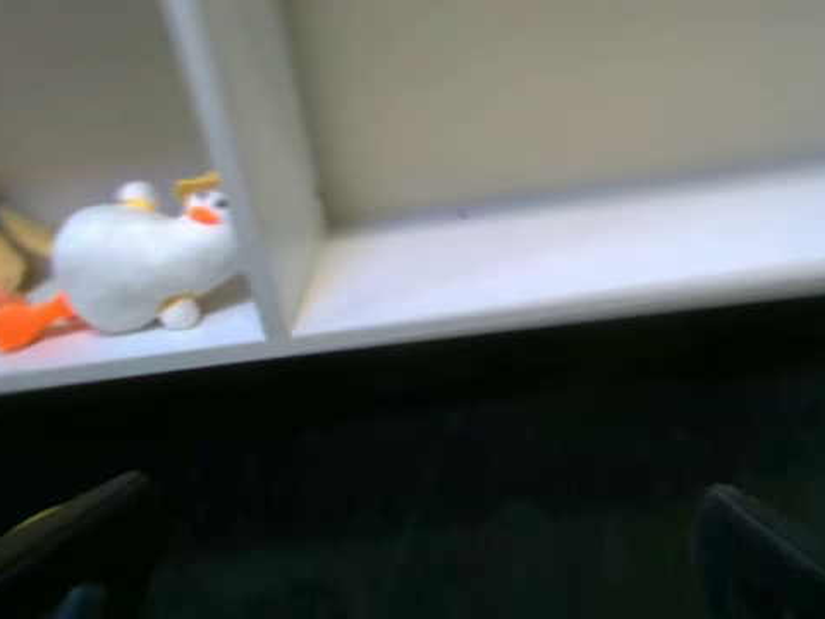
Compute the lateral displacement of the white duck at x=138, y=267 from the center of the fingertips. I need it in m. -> 0.191 m left
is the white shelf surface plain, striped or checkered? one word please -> plain
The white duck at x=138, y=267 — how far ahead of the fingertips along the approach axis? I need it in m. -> roughly 0.219 m
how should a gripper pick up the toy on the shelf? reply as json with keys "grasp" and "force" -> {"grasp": "around the middle of the rounded body", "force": "gentle"}
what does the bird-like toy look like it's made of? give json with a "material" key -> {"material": "soft plush fabric"}
